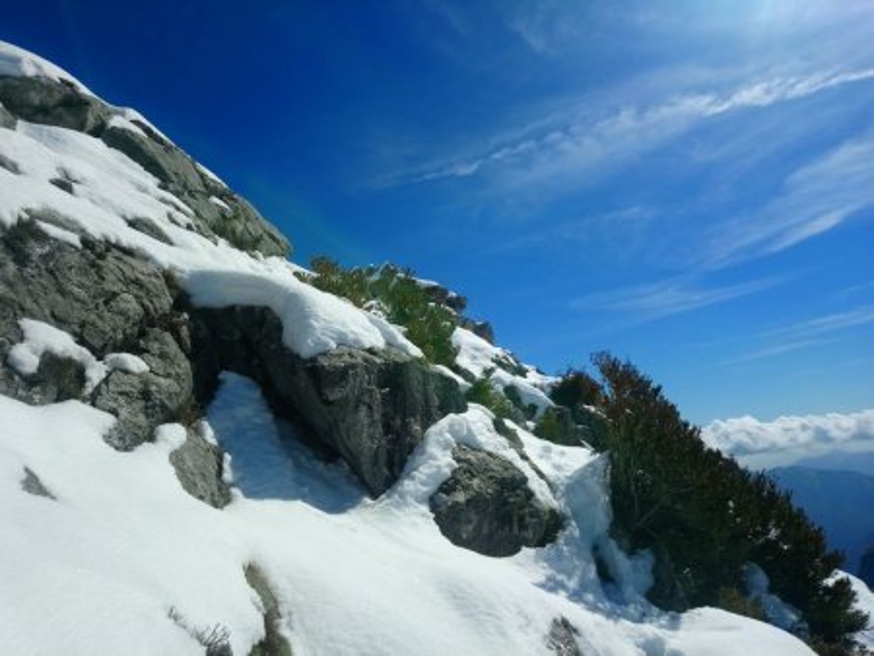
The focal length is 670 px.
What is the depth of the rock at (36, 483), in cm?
600.0
